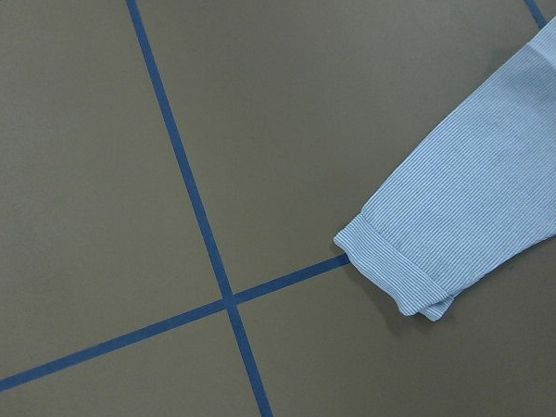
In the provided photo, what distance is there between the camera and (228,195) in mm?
424

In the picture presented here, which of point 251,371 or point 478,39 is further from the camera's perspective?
point 478,39

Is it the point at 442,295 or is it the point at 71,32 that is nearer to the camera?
the point at 442,295

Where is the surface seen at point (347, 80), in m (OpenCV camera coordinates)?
(0.072, -0.133, 0.446)

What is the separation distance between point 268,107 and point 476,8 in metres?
0.25

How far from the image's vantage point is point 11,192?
43.1cm

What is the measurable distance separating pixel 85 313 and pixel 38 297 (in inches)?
1.94

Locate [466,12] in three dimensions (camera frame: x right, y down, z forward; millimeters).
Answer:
(201, -209, 458)

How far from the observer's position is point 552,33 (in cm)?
44.5

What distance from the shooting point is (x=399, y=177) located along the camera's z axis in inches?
16.61

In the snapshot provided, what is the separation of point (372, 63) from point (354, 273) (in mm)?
219

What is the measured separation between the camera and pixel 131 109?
445 millimetres

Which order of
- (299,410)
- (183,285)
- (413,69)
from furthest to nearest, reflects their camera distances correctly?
(413,69) > (183,285) > (299,410)

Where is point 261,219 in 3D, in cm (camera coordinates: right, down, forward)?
(-1.6, 1.0, 41.9)

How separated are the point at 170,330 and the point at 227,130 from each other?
203 millimetres

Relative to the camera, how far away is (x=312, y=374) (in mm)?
388

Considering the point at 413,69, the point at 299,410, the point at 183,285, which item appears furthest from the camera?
the point at 413,69

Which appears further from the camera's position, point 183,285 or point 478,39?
point 478,39

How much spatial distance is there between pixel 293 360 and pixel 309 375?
19mm

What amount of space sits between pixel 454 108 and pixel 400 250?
15.8cm

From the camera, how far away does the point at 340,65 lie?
17.70 inches

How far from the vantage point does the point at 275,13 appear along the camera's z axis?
0.46 metres

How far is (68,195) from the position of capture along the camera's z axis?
42.8cm
